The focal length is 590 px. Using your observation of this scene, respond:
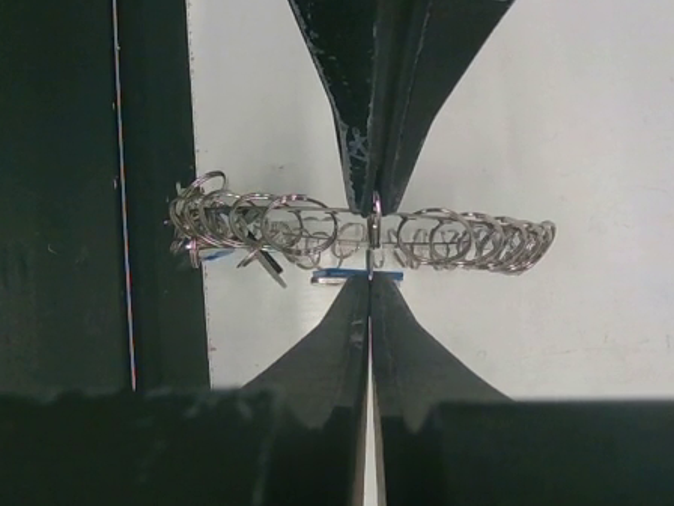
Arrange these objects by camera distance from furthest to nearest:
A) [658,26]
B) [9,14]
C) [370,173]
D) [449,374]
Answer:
[658,26] → [9,14] → [370,173] → [449,374]

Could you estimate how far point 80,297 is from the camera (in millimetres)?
288

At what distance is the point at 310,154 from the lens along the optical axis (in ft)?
1.040

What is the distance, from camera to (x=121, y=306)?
0.293m

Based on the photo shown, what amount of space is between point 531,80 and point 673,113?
0.102 m

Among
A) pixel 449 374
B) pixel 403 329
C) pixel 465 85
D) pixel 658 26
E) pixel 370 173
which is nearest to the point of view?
pixel 449 374

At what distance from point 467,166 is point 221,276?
149 millimetres

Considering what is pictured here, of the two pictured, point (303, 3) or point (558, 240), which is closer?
point (303, 3)

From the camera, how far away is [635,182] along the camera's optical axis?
0.352 m

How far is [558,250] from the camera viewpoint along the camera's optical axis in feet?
1.107

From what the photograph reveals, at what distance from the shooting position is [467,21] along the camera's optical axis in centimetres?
10.2

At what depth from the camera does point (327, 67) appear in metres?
0.111

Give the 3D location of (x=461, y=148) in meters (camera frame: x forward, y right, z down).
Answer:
(0.333, 0.072, -0.060)

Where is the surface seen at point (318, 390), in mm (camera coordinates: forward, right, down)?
(81, -2, 18)

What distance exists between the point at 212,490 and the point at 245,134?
29.4 cm

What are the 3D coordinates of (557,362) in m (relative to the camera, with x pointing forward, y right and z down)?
(0.331, 0.126, 0.062)

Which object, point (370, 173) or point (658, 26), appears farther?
point (658, 26)

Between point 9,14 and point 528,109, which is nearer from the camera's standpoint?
point 9,14

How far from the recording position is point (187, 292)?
301mm

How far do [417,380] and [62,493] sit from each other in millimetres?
59

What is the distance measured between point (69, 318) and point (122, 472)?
0.916 ft

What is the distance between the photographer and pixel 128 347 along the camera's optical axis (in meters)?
0.292

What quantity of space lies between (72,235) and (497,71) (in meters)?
0.250
